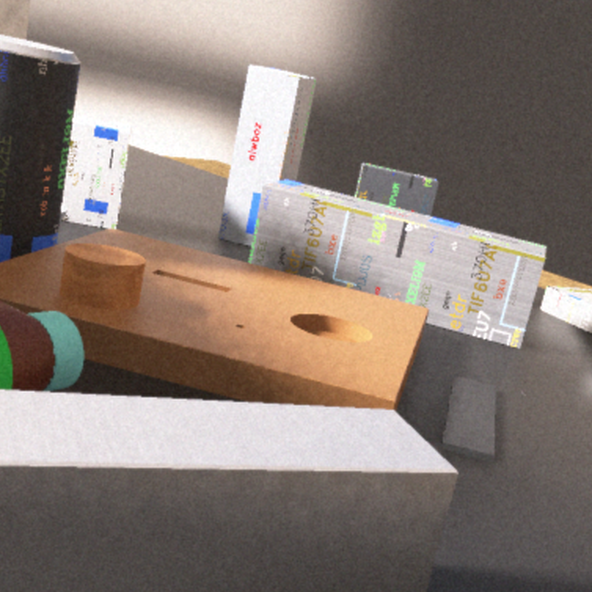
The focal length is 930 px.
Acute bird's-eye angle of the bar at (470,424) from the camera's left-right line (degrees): 78°
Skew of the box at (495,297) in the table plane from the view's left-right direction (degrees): 17°
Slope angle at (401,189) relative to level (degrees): 90°
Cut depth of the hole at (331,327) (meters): 0.009 m
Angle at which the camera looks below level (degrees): 14°
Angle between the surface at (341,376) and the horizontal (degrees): 0°
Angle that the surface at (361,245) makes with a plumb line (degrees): 0°
